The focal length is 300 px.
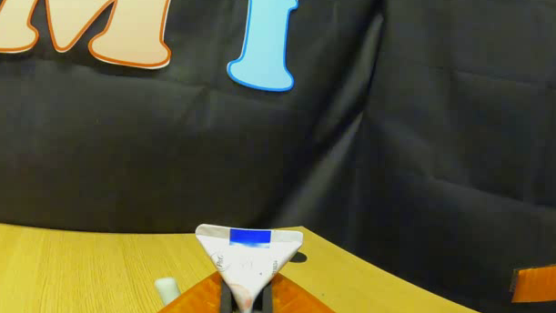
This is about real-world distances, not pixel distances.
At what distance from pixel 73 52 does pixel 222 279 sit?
1.488 ft

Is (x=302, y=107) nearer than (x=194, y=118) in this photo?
No

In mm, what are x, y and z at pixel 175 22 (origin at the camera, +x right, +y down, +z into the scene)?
(-180, -275, 448)

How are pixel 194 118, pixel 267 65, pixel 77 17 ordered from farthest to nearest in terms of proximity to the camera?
1. pixel 267 65
2. pixel 194 118
3. pixel 77 17

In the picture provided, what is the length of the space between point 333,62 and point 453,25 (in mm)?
365

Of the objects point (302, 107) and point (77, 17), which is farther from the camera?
point (302, 107)

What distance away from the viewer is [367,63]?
772mm

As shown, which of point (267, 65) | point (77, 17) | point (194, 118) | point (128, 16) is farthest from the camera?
point (267, 65)

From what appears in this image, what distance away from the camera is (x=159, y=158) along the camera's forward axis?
490 millimetres

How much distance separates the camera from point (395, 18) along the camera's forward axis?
725mm

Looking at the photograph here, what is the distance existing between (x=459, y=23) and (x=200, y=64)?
66.1cm

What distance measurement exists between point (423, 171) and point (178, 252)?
611 millimetres

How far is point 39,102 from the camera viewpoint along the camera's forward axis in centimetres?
33.5

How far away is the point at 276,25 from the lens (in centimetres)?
57.6

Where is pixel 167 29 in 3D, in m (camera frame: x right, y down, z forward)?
(-0.190, -0.256, 0.444)

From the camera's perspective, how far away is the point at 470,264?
22.90 inches

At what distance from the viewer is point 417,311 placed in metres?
0.359

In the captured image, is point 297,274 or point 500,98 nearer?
point 297,274

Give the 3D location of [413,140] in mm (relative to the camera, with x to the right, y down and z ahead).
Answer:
(358, -47, 709)

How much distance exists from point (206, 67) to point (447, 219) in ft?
2.248

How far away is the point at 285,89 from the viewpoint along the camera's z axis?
2.053 feet

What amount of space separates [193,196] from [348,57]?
0.557m

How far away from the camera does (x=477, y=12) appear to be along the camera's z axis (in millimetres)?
539
